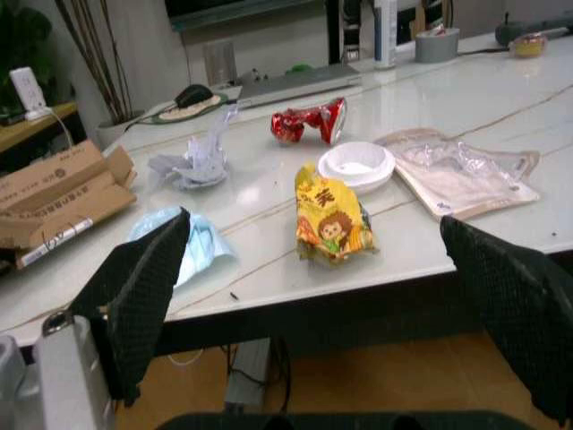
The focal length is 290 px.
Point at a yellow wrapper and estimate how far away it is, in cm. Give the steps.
Position in the image: (333, 223)
Opposite edges: (296, 212), (366, 211)
Apparent span = sqrt((366 - 296)^2 + (212 - 211)^2) = 70 px
True span: about 6.8 cm
Distance from the camera = focal length * true span / apparent span = 290 * 6.8 / 70 = 28.2 cm
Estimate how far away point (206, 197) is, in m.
0.407
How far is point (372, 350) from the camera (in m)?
1.128
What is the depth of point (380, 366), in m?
1.075
